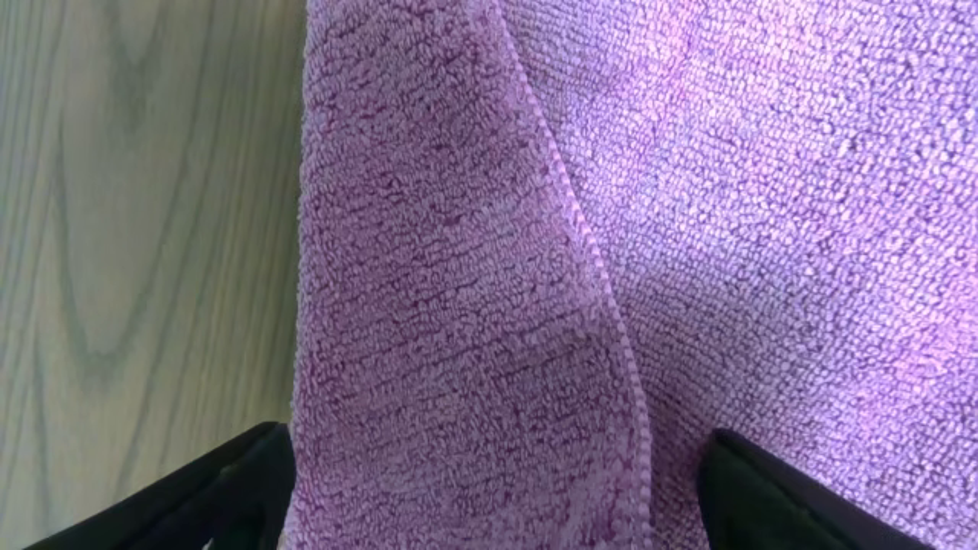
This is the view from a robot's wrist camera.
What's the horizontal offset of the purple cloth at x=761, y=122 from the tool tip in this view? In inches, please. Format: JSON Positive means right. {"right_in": 2.0}
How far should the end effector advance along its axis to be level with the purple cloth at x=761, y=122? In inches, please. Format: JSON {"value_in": 1.0}
